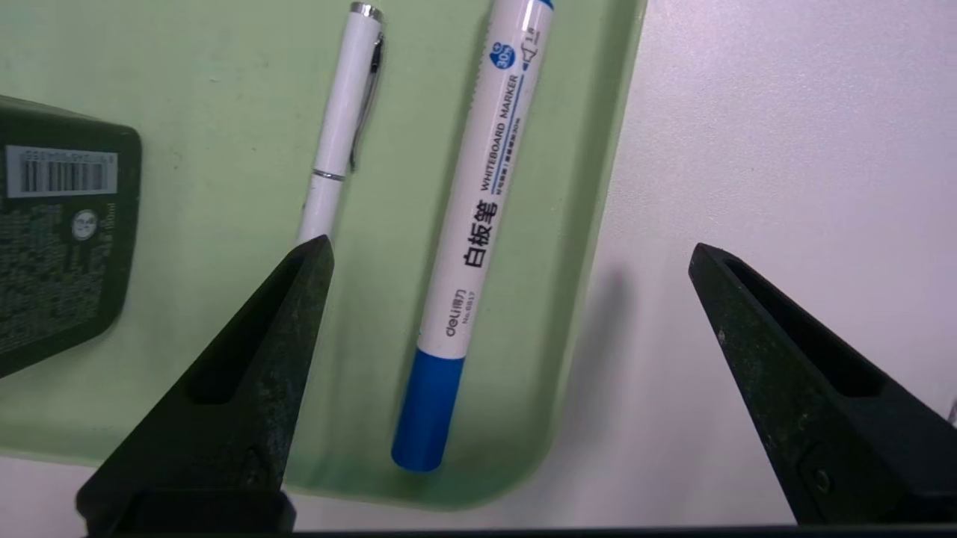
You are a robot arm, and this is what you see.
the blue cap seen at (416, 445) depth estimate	144 millimetres.
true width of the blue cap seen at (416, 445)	15 millimetres.
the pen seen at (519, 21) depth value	122 millimetres.
